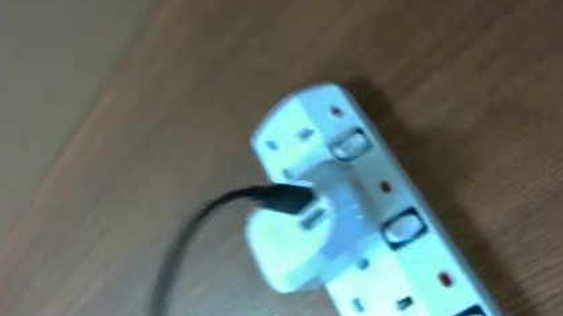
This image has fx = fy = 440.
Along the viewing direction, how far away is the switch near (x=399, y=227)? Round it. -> It's 0.22 metres away.
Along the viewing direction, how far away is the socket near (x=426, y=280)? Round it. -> It's 0.20 metres away.
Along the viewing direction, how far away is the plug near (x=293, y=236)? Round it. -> It's 0.21 metres away.
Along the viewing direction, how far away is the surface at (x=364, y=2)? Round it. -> It's 0.28 metres away.
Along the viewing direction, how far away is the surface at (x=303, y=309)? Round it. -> It's 0.27 metres away.
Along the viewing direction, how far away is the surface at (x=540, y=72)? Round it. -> It's 0.21 metres away.
